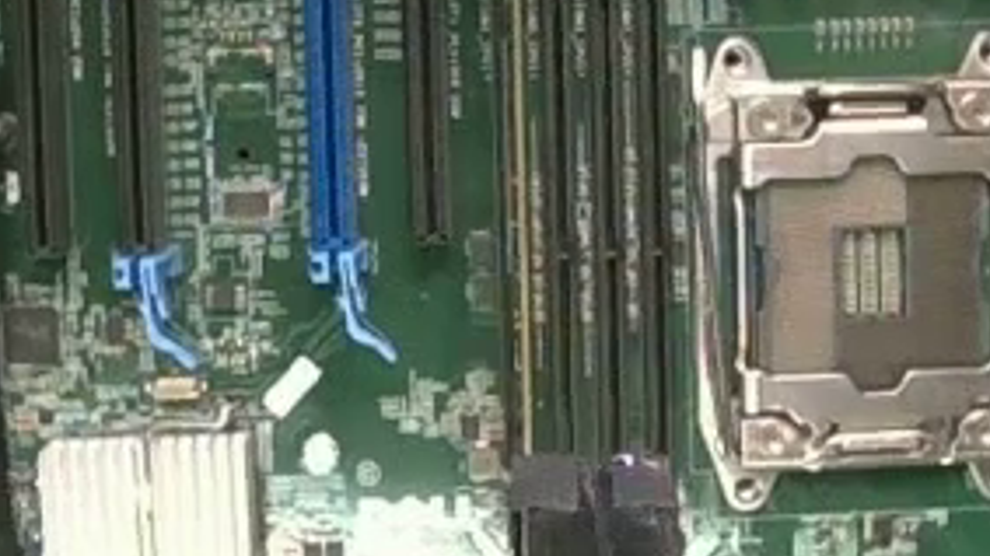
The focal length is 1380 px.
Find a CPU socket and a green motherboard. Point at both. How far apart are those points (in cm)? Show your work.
CPU socket: pixel (869, 264), depth ≈ 29.9 cm
Green motherboard: pixel (418, 169), depth ≈ 29.1 cm
Difference in the image plane ≈ 10.0 cm
Depth difference = 29.9 - 29.1 = 0.8 cm
Distance = sqrt(difference in the image plane^2 + depth difference^2) = sqrt(10.0^2 + 0.8^2) = 10.0 cm
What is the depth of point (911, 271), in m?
0.30
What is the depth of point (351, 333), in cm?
29.8
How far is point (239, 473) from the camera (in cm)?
29.2
